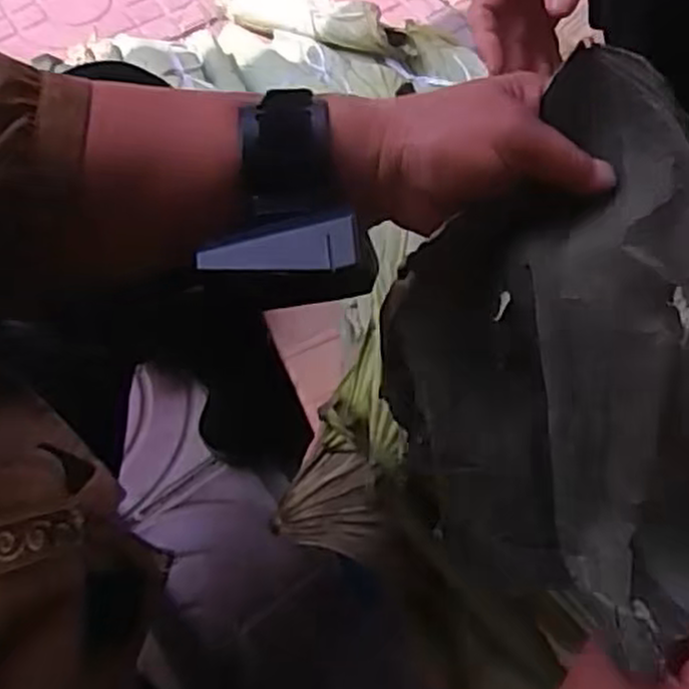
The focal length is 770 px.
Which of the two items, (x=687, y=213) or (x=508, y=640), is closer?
(x=687, y=213)

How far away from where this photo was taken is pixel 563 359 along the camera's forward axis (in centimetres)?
32.1

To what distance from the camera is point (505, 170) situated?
30.3cm

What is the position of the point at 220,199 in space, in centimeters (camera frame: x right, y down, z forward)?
(-5.1, -6.1, 32.2)

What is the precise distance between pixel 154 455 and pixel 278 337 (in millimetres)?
343

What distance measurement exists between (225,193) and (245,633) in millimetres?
554

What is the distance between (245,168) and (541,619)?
1.051 feet

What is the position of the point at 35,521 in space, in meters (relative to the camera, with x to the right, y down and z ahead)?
(-0.098, 0.055, 0.271)

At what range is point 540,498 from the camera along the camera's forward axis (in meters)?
0.350

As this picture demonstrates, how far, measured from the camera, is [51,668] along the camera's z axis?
27.0 cm

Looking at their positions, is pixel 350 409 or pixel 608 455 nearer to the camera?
pixel 608 455

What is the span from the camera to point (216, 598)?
0.819 m

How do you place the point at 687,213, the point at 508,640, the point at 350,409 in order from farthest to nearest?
1. the point at 350,409
2. the point at 508,640
3. the point at 687,213

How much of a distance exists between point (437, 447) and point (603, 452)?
0.234 feet

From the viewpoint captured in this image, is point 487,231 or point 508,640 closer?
point 487,231

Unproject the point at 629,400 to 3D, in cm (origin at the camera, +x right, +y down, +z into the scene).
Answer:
(12.0, 2.3, 31.6)

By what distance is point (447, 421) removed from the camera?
1.129 feet

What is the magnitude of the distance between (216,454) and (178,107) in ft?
1.854

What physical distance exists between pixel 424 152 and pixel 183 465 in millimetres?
626

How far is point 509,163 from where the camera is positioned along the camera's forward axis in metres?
0.300

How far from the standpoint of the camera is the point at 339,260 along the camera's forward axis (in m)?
0.298

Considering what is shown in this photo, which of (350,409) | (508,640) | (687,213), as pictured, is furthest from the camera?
(350,409)

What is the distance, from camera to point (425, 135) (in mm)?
306
